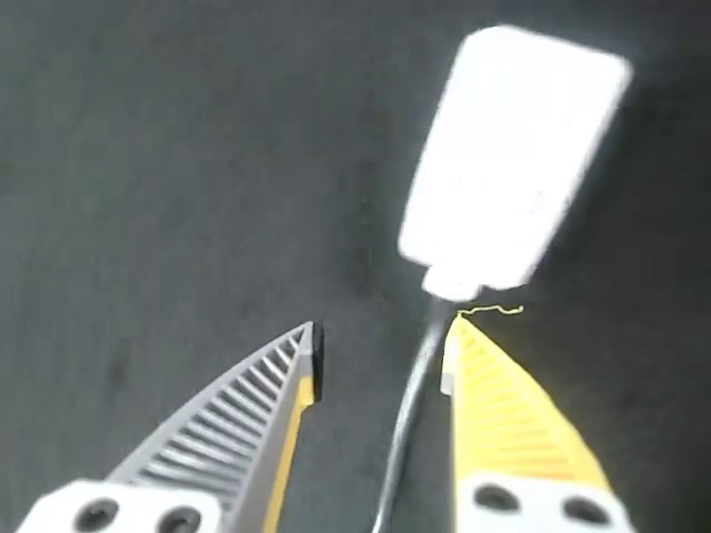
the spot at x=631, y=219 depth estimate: 0.123m.
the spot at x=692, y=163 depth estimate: 0.118m.
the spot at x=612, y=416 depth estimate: 0.130m.
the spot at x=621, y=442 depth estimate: 0.130m.
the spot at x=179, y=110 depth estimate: 0.153m.
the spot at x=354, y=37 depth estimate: 0.136m.
